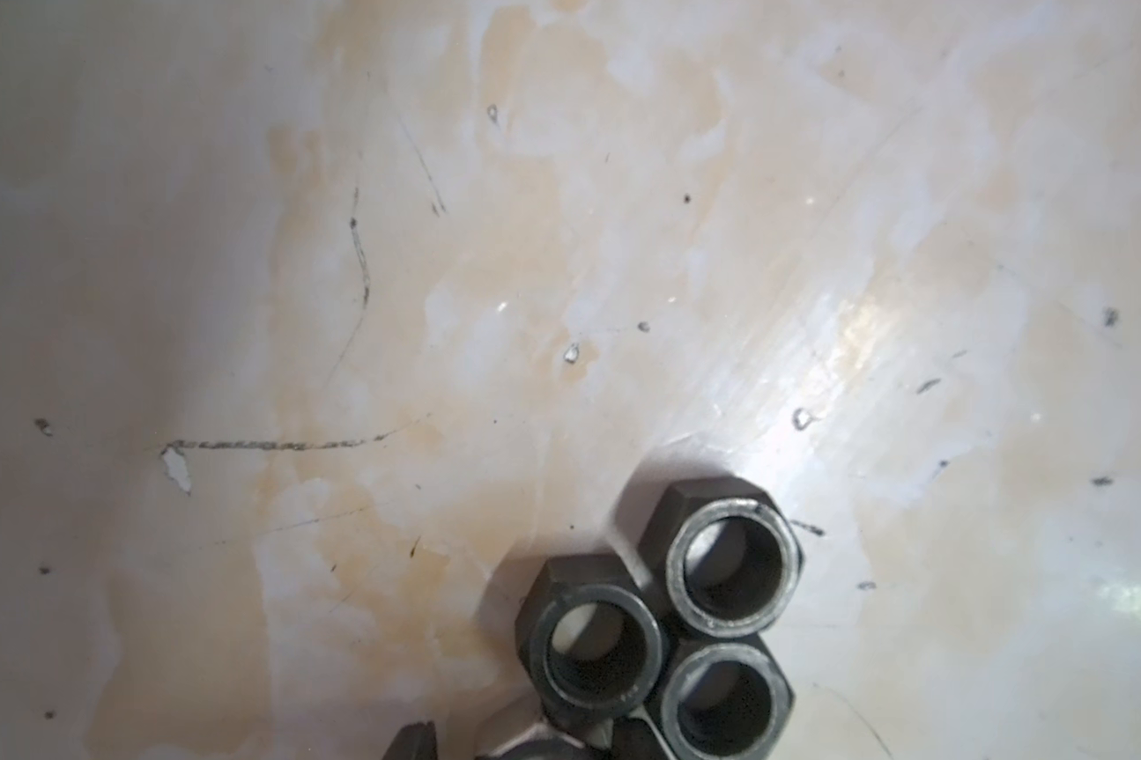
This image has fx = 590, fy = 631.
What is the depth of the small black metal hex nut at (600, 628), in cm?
8.6
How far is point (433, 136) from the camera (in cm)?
9.1
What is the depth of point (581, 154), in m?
0.092
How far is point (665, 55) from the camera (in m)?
0.091
